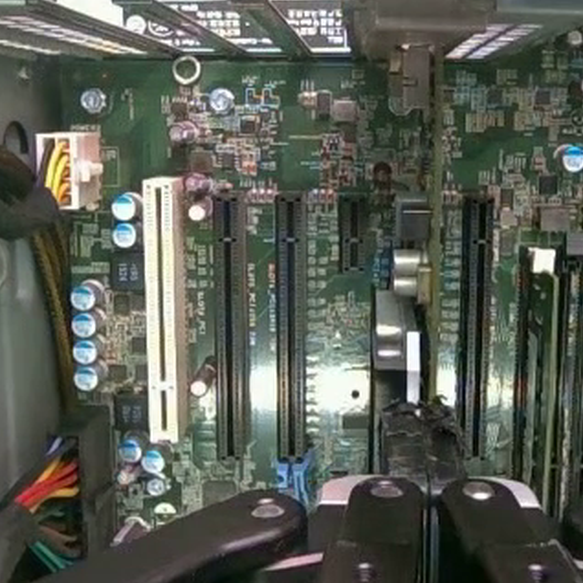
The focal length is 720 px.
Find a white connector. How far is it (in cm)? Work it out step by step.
Pixel: (81, 142)
Endpoints: (69, 132), (69, 209)
Apparent span = 209 - 132 = 77 px
Real span ≈ 2.3 cm
Distance from the camera = focal length × real span / apparent span = 720 × 2.3 / 77 = 21.5 cm
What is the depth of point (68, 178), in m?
0.213
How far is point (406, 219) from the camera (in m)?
0.181
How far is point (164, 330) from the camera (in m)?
0.231
